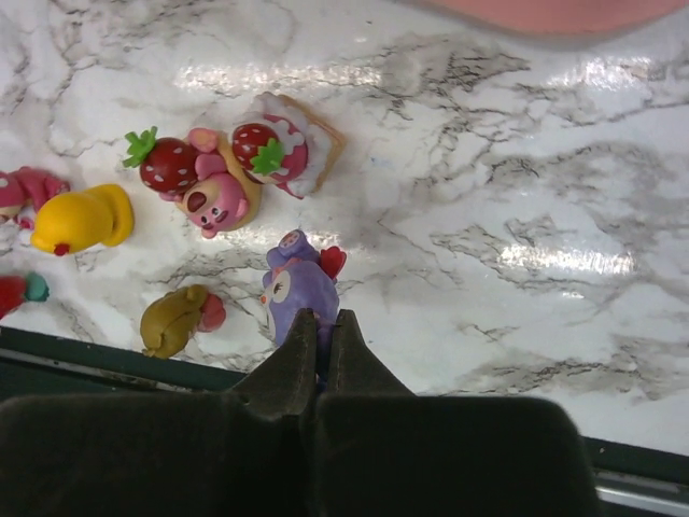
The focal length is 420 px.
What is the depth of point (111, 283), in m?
0.314
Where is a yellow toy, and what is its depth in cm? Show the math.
Pixel: (75, 221)
Opposite edges: (75, 191), (85, 248)
Size in the image = √((85 − 75)² + (248 − 191)²) = 58 px
Physical size ≈ 3.4 cm
Distance = focal length × physical size ÷ size in the image = 420 × 3.4 ÷ 58 = 24.6 cm
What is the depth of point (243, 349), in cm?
30.1
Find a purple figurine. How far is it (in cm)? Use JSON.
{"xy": [299, 280], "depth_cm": 16.4}
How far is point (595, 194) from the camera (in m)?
0.217
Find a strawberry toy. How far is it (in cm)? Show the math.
Pixel: (166, 161)
Opposite edges: (143, 181), (176, 139)
Size in the image = √((176 − 143)² + (181 − 139)²) = 53 px
Physical size ≈ 2.8 cm
Distance = focal length × physical size ÷ size in the image = 420 × 2.8 ÷ 53 = 22.2 cm
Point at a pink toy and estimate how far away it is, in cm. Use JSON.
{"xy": [25, 187], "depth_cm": 27.4}
